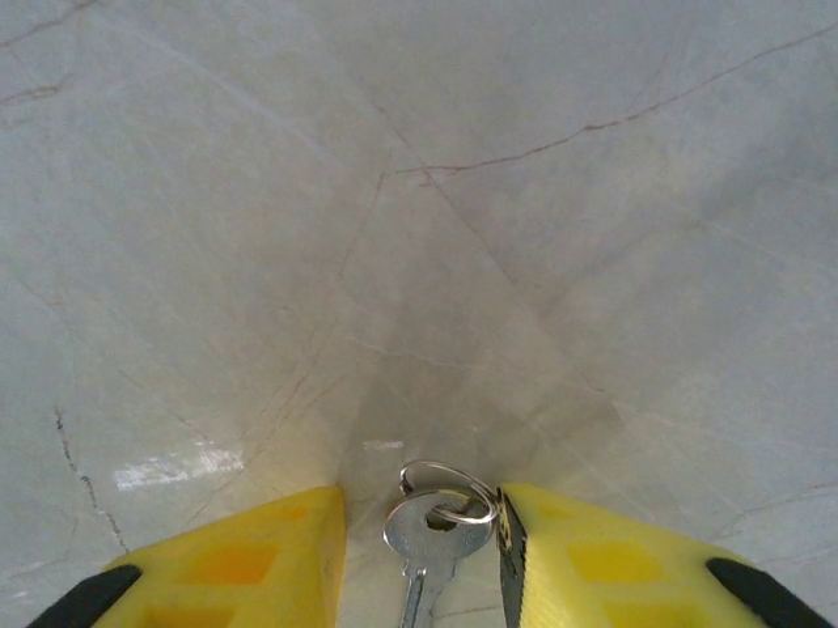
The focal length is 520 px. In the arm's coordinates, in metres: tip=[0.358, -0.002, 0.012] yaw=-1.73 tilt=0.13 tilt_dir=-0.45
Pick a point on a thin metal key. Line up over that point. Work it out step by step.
Thin metal key: pixel (432, 550)
Where the gripper would land: (421, 509)
Error right in the image ≈ 0.003 m
Error up in the image ≈ -0.010 m
Image right, in the arm's axes = (cos(yaw), sin(yaw)) = (cos(-1.73), sin(-1.73)) = (-0.159, -0.987)
Image up, in the arm's axes = (-sin(yaw), cos(yaw)) = (0.987, -0.159)
Move = error right × image right + error up × image up = 0.003 × (-0.159, -0.987) + (-0.010) × (0.987, -0.159) = (-0.010, -0.001) m
New position = tip + move = (0.358, -0.002) + (-0.010, -0.001) = (0.348, -0.003) m
Distance to move = √((-0.010)² + (-0.001)²) = 0.010 m
Lined up before moving (within 0.02 m)? 0.010 < 0.02, so yes
